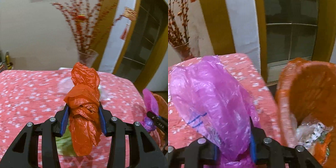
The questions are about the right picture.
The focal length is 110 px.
Q: Okay, the spot at <263, 5> versus the flimsy pink plastic bag at <214, 102>: which one's closer to the camera?
A: The flimsy pink plastic bag at <214, 102>.
Q: Tell me which of the spot at <296, 24> and the spot at <246, 5> is more distant from the lens.
A: The spot at <296, 24>.
Q: Checking: how far is the flimsy pink plastic bag at <214, 102> from the spot at <275, 28> (inches)?
A: Around 48.1 inches.
Q: Find the distance between the spot at <268, 16> and the camera. Use inches.
A: Around 38.4 inches.
Q: Distance from camera: which is greater, the spot at <193, 14> or the spot at <275, 28>?
A: The spot at <275, 28>.
Q: does the spot at <263, 74> sit further than 31 inches away from the lens
A: Yes.
